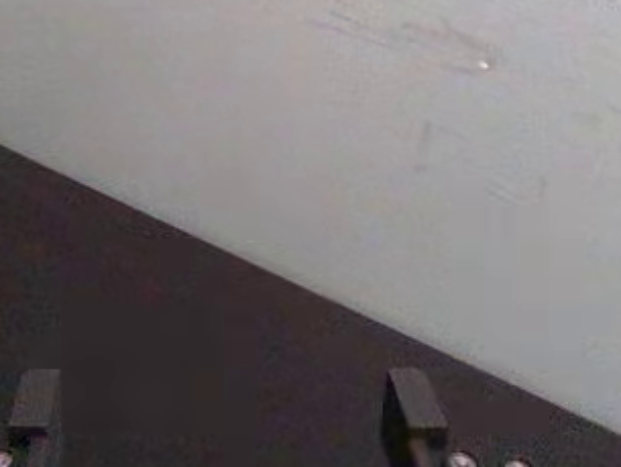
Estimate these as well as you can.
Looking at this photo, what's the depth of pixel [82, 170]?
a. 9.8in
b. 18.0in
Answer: b
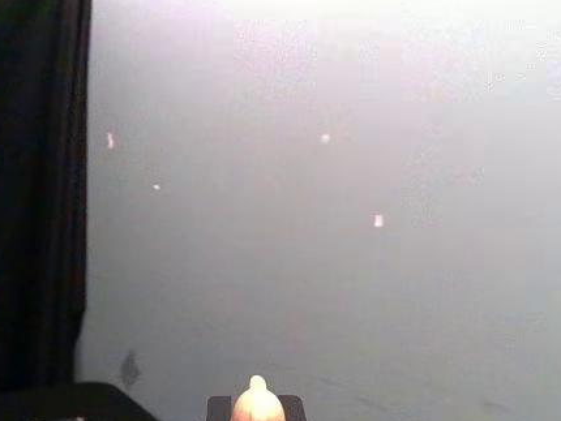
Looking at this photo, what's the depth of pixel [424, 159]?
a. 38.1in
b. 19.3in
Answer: b
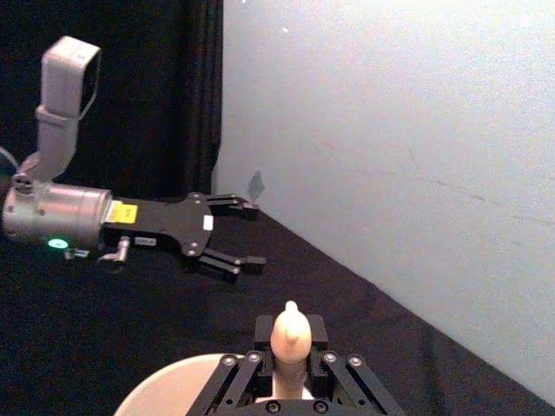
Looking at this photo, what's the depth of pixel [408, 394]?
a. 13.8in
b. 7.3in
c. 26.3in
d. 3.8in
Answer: a
